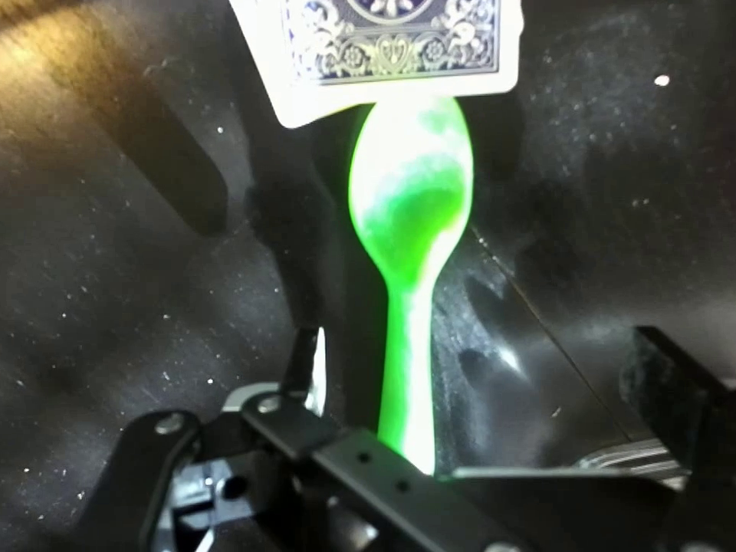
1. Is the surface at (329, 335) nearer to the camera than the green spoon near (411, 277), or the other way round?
The green spoon near (411, 277) is closest.
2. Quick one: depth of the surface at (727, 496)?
Close to 8.0 centimetres.
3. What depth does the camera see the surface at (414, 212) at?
14.6 centimetres.
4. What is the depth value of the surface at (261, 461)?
Roughly 11.3 centimetres.
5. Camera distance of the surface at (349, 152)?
15.1 centimetres from the camera.
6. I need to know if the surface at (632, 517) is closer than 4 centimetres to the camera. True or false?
False
